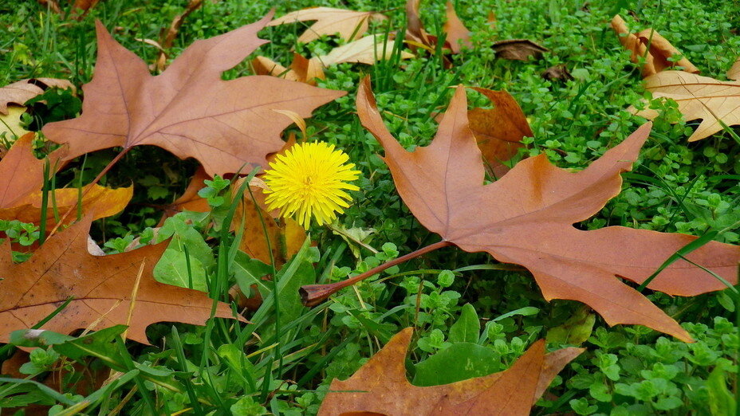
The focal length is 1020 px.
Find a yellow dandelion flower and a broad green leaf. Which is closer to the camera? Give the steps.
Yellow dandelion flower: pixel (310, 182), depth: about 39.3 cm
Broad green leaf: pixel (456, 365), depth: about 34.5 cm
Compare the depths: 34.5 < 39.3
Closer: broad green leaf
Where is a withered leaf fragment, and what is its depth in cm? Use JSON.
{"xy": [186, 104], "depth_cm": 46.2}
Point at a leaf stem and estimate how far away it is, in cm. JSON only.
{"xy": [333, 288], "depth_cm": 37.3}
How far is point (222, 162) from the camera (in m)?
0.443
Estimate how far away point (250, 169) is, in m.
0.441
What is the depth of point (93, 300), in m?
0.364
